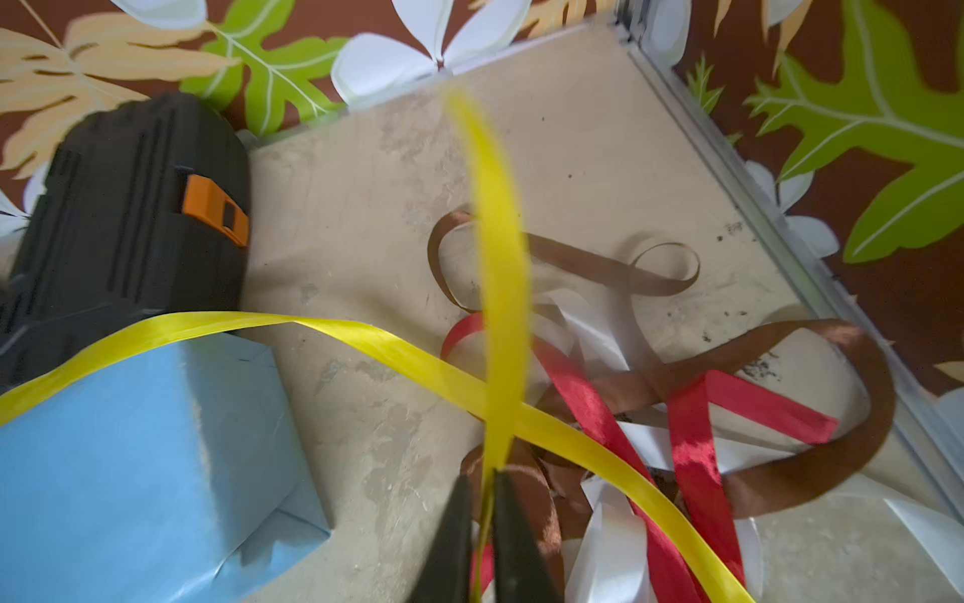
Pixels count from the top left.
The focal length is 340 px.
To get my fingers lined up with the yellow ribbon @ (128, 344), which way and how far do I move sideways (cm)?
Left 20.2 cm
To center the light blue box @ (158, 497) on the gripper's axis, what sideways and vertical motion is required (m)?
Left 0.154 m, down 0.062 m
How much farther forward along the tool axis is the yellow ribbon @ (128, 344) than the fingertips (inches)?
3.8 in
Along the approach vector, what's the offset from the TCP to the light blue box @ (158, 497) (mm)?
41 mm
